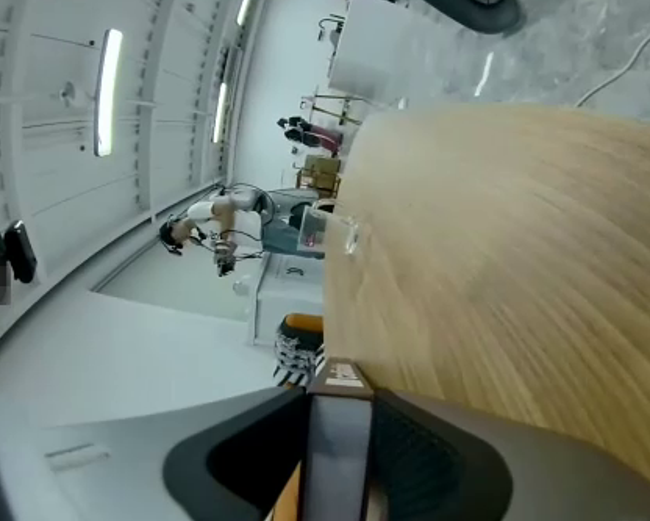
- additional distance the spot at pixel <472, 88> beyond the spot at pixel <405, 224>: 51.5 cm
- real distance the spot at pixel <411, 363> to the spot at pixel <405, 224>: 13.2 cm
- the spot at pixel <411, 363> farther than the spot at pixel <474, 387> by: 6.7 cm
